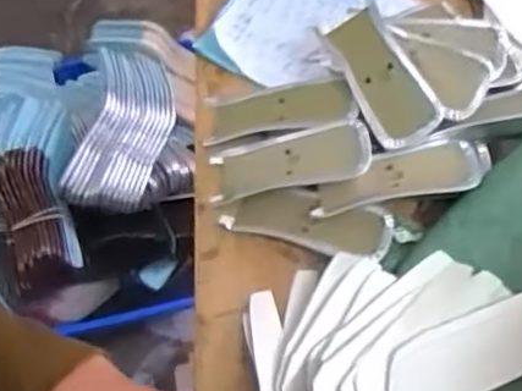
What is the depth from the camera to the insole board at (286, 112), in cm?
53.5
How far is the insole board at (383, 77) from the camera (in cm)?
50.9
